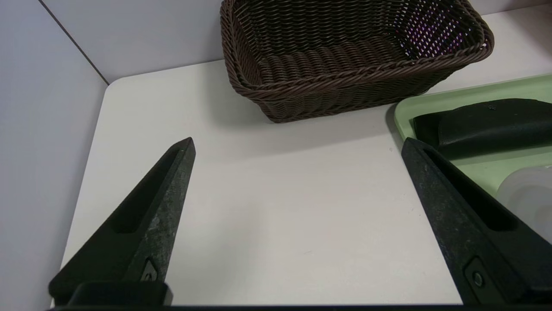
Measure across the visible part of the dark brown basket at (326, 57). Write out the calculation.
True size ≈ 27.3 cm
Edges: (225, 61), (476, 61)
Size in the image = 476 − 225 = 251 px
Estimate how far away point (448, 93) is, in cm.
37.4
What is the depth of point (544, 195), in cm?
23.2
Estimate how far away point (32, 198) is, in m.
0.311
